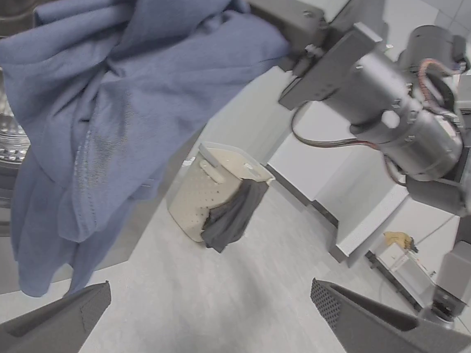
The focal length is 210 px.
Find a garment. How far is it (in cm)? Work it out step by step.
Pixel: (226, 220)
Edges: (212, 248), (249, 179)
Size in the image = √((249 - 212)² + (248 - 179)²) = 78 px
Physical size ≈ 28.1 cm
Distance from the camera = focal length · physical size / size in the image = 210 · 28.1 / 78 = 75.7 cm
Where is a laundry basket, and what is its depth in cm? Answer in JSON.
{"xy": [219, 168], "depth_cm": 74.5}
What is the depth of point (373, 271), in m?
1.84
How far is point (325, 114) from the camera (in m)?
2.12
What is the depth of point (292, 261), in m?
1.17
